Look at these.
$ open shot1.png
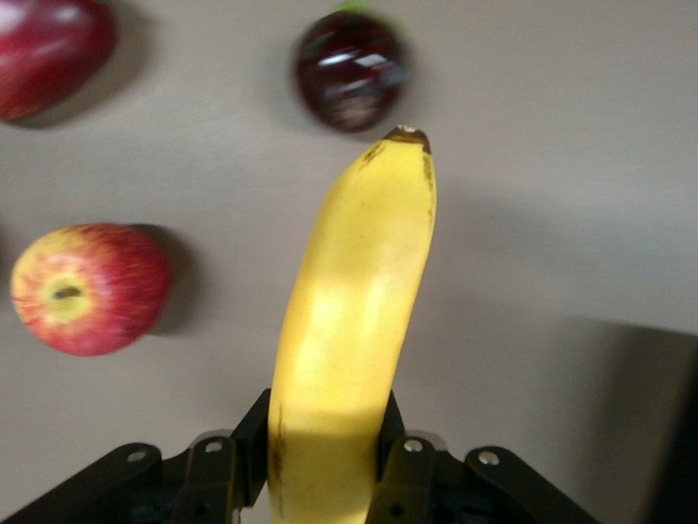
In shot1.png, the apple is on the left.
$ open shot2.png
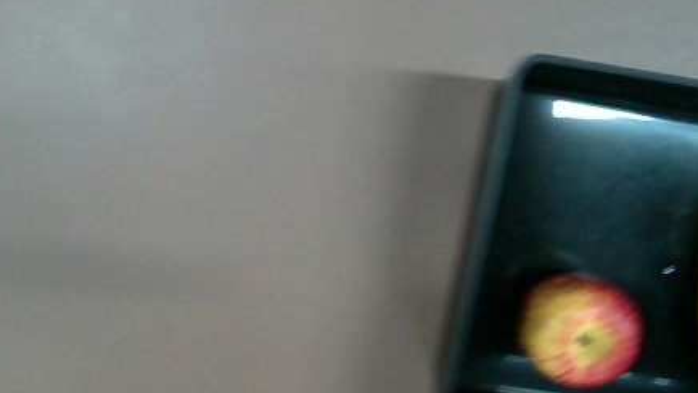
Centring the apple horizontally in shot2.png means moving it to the left.
